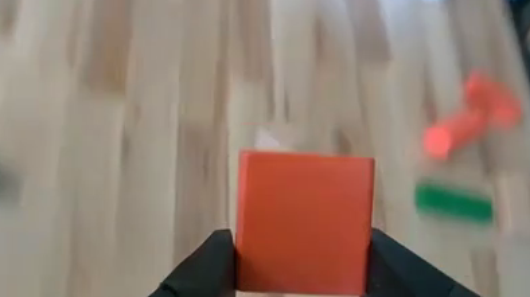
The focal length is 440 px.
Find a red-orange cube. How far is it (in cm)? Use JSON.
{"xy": [306, 192], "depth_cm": 9.6}
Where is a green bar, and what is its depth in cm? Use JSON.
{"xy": [444, 200], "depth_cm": 40.4}
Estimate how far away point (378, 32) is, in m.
0.476
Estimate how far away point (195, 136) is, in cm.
37.1
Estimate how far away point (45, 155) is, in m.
0.330
